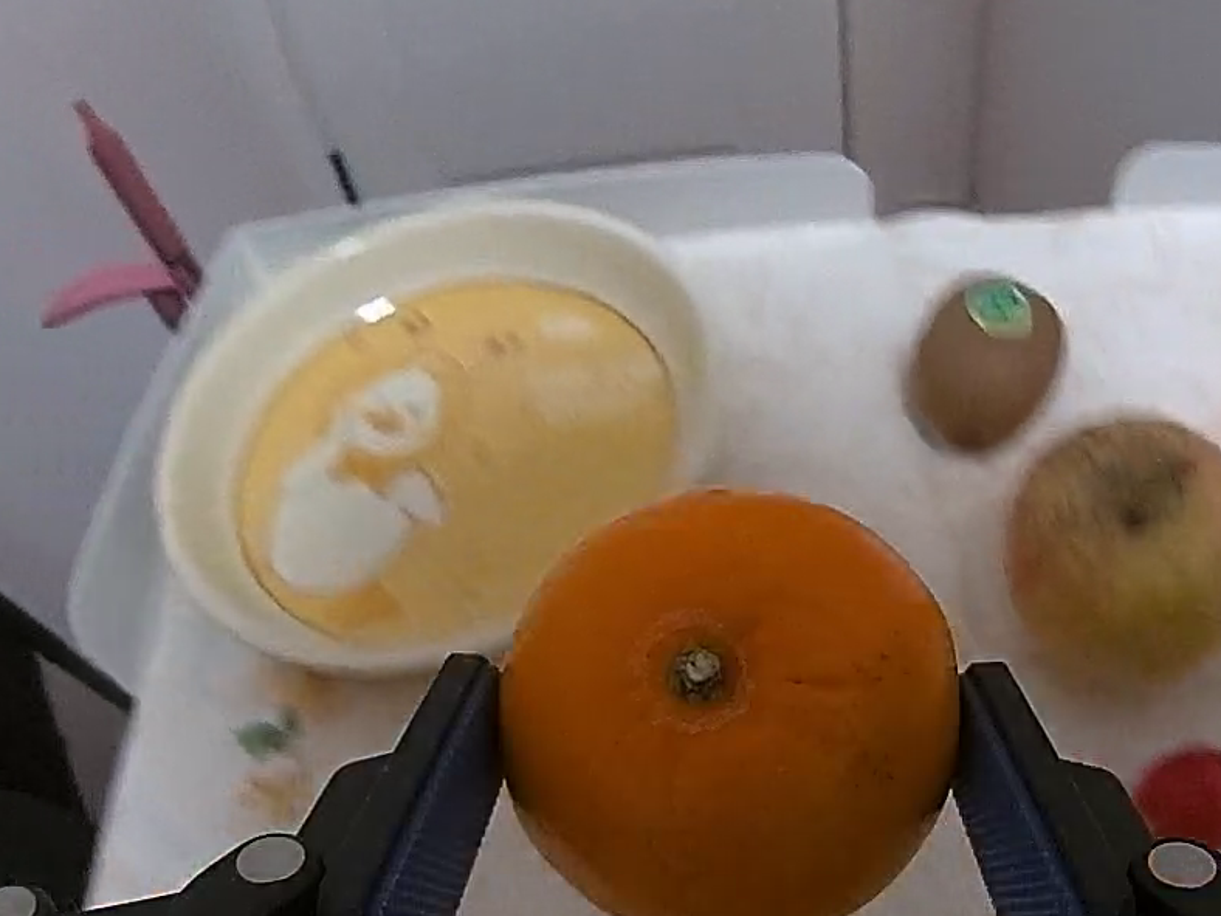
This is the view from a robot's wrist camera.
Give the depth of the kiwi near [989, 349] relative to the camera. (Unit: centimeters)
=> 28.6 centimetres
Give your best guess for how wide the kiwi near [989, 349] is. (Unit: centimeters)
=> 4.3 centimetres
